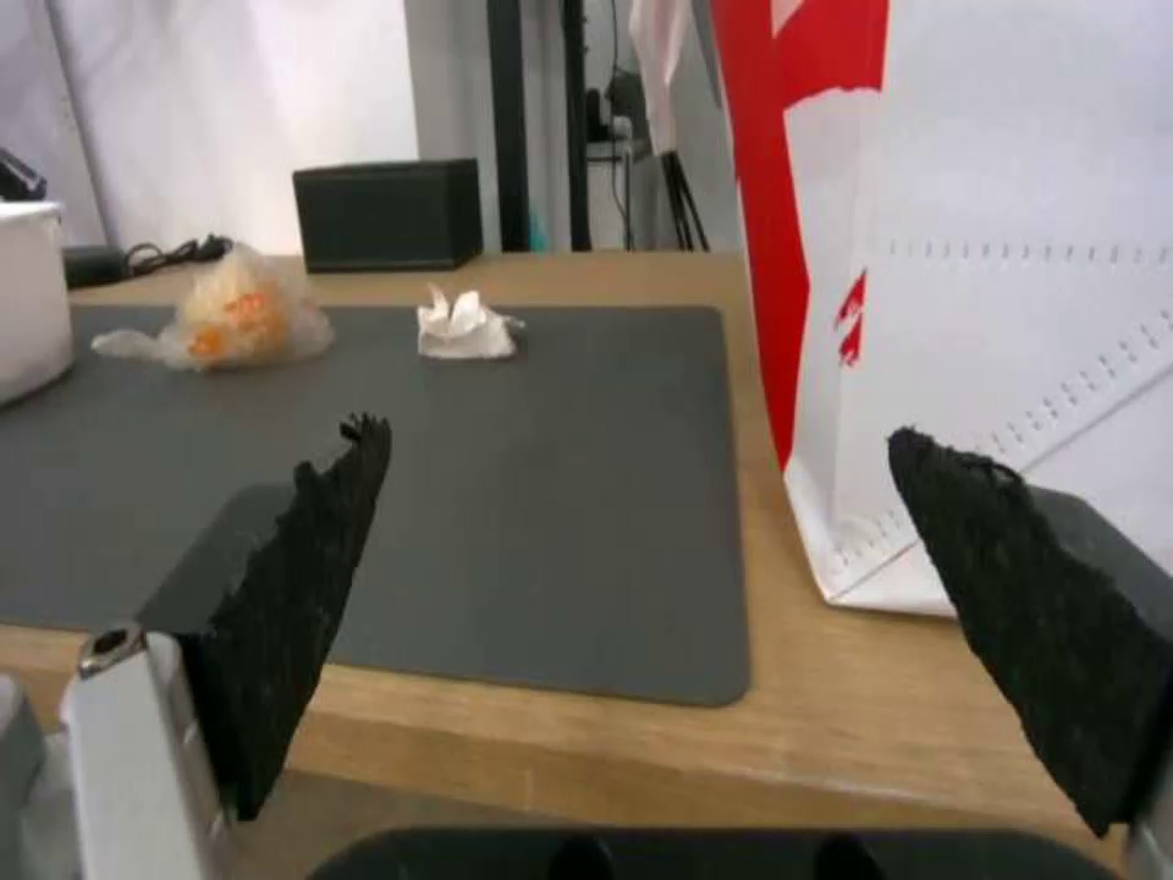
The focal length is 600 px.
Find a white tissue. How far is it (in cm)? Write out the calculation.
Location: (466, 331)
Edge pixels: (418, 320), (510, 330)
Span in the image = √((510 - 418)² + (330 - 320)²) = 93 px
Physical span ≈ 6.7 cm
Distance = focal length × physical span / span in the image = 600 × 6.7 / 93 = 43.2 cm
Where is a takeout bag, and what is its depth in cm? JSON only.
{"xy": [954, 163], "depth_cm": 17.5}
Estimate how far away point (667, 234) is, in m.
2.900
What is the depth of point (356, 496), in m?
0.107
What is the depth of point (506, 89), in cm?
89.9
